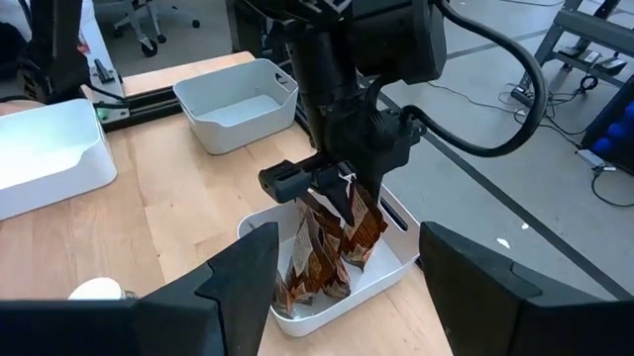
Is it more than 5 feet from the camera to pixel (x=233, y=47)? (Y/N)
Y
What's the depth of pixel (x=564, y=111) in this frame, in feet? A rough figure will do.
7 feet
Estimate, in the real 3D scene, the distance from pixel (x=504, y=234) to the table at (x=381, y=324). (Unit: feet) A rough figure will do.
4 feet
I need to know if pixel (x=450, y=81) is closer than 5.8 feet to the camera. (Y/N)
N
What's the distance to pixel (x=412, y=157) from the camera position, in feet? A rough figure will do.
6 feet
Could you work out the distance between pixel (x=564, y=111) and pixel (x=204, y=47), in feet? A rough figure will do.
9 feet
distance pixel (x=233, y=47) and pixel (x=412, y=157)
(Unit: feet) A rough figure will do.
6 feet
depth from camera for pixel (x=504, y=234)
(Unit: feet) A rough figure will do.
5 feet
